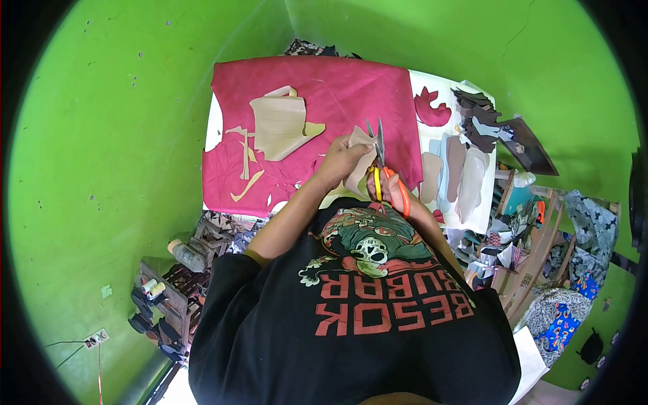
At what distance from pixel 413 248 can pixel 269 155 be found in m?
0.568

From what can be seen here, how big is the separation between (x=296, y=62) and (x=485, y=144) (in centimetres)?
78.6

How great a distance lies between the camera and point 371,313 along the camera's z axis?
17.8cm

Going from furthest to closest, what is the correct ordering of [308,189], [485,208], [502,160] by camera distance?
[502,160] → [485,208] → [308,189]

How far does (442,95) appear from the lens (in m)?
0.647

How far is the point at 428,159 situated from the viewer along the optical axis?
679 mm

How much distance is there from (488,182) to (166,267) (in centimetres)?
204.0

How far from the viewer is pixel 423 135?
2.186 ft

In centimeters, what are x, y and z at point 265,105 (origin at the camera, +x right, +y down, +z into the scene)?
(-22.5, -33.4, 65.5)

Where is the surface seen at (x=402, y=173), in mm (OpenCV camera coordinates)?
(248, -92, 667)

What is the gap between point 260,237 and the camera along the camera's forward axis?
0.378 metres

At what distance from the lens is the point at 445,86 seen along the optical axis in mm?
641

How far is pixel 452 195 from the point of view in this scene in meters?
0.691

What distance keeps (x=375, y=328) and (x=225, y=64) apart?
933mm

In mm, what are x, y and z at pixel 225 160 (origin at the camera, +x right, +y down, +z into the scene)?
(-383, -145, 691)

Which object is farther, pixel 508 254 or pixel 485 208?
pixel 508 254

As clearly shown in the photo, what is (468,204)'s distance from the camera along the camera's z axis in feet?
2.245

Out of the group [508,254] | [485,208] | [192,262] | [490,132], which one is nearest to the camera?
[490,132]

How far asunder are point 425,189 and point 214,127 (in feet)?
2.657

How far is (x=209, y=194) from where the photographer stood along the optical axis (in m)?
0.701

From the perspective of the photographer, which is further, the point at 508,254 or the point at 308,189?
the point at 508,254

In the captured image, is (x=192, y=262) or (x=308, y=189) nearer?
(x=308, y=189)

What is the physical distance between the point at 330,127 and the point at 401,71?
0.362m
